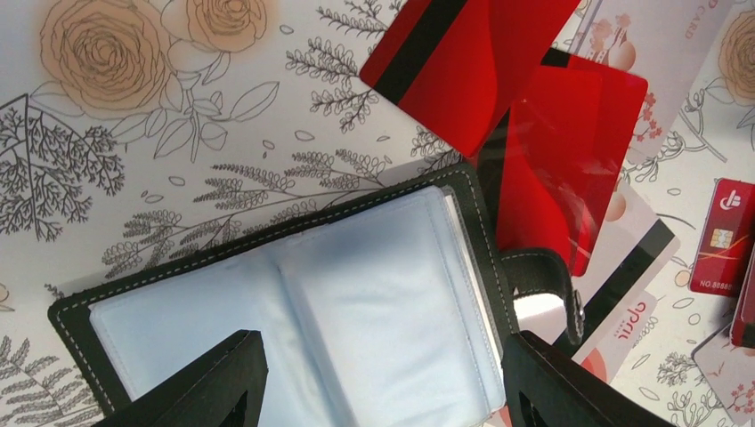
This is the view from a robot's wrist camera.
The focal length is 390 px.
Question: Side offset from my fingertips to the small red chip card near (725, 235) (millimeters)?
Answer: 158 mm right

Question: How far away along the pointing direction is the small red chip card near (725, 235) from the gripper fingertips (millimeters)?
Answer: 87 mm

